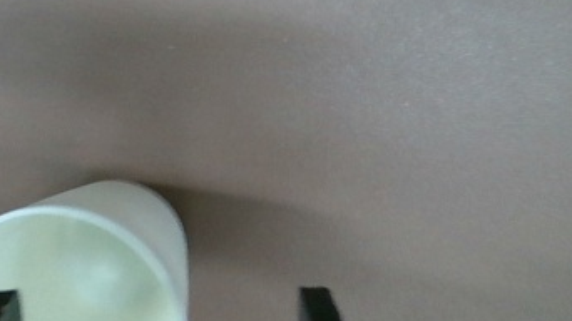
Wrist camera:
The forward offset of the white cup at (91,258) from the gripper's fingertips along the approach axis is 8.9 centimetres.
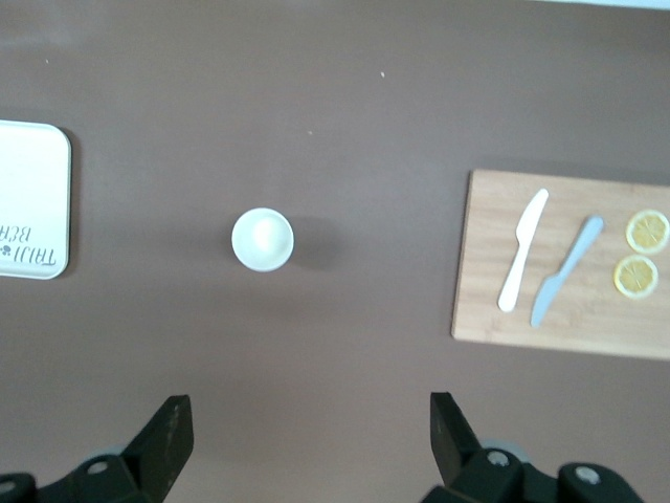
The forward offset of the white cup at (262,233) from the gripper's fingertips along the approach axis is 38.0 centimetres.
